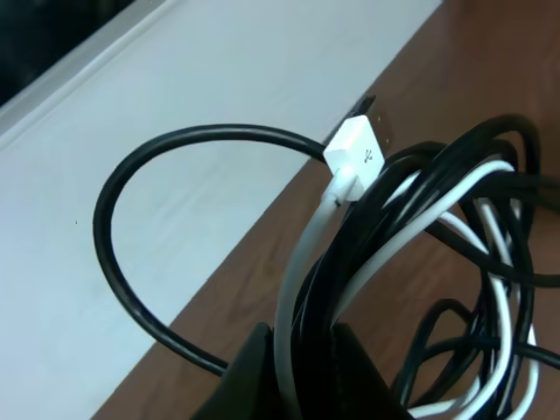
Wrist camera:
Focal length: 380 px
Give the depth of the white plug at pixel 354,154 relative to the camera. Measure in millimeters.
Approx. 85 millimeters
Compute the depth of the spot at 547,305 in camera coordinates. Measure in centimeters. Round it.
Approx. 40 centimeters
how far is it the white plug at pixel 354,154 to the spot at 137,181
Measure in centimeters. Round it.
Approx. 52 centimeters
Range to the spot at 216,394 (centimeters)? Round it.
Approx. 6 centimeters
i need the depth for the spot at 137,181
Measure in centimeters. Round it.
Approx. 55 centimeters
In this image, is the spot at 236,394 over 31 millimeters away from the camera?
Yes
